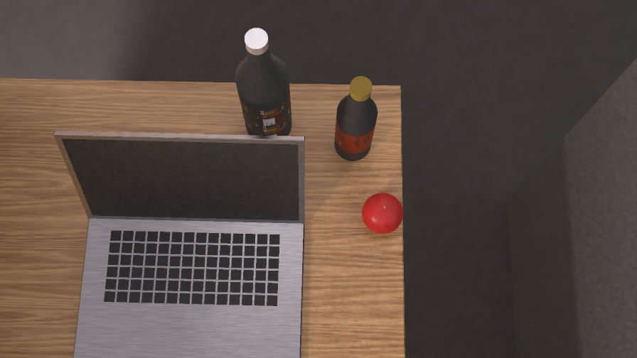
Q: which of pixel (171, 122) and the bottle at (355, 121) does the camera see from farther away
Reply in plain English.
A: In terms of distance to the camera, between pixel (171, 122) and the bottle at (355, 121) the larger belongs to pixel (171, 122).
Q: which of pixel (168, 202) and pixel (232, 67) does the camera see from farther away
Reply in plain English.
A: In terms of distance to the camera, between pixel (168, 202) and pixel (232, 67) the larger belongs to pixel (232, 67).
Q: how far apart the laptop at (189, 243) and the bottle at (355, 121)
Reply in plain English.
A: Straight-line distance, the laptop at (189, 243) to the bottle at (355, 121): 327 mm.
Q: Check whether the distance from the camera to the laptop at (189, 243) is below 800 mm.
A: nope
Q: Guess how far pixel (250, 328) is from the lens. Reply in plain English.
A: Relative to the camera, pixel (250, 328) sits at a depth of 1156 mm.
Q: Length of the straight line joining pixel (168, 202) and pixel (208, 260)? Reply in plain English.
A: Taking depth into account, pixel (168, 202) and pixel (208, 260) are 109 mm apart.
